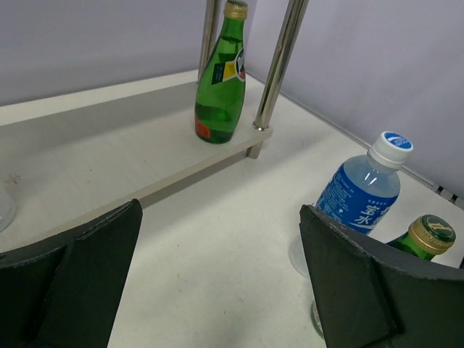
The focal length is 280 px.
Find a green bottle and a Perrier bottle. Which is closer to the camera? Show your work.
Green bottle: at (431, 235), depth ≈ 20.6 cm
Perrier bottle: at (221, 85), depth ≈ 36.5 cm
Depths: 20.6 < 36.5
Closer: green bottle
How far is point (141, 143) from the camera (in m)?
0.396
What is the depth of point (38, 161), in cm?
33.7
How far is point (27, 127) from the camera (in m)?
0.374
